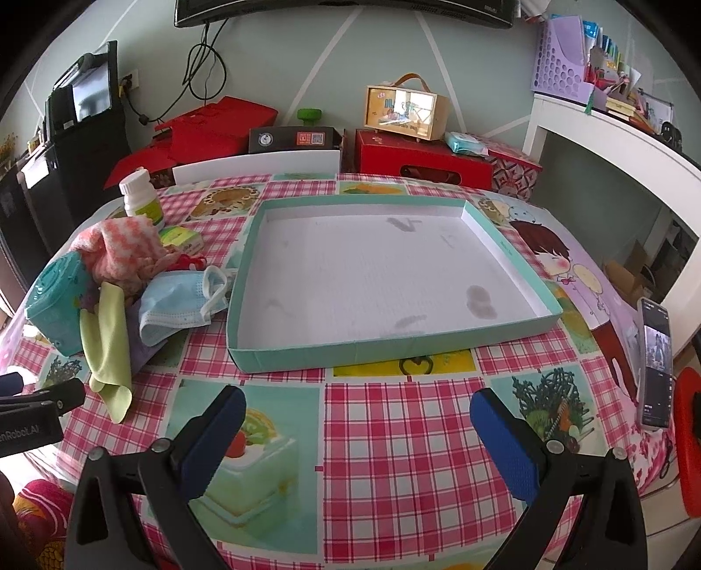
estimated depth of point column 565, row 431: 15.2 centimetres
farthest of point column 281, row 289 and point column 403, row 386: point column 281, row 289
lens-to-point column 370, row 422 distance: 16.5 centimetres
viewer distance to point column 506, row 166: 57.1 centimetres
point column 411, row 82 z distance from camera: 54.2 centimetres
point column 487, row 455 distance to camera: 14.6 centimetres
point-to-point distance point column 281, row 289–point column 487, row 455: 21.9 centimetres
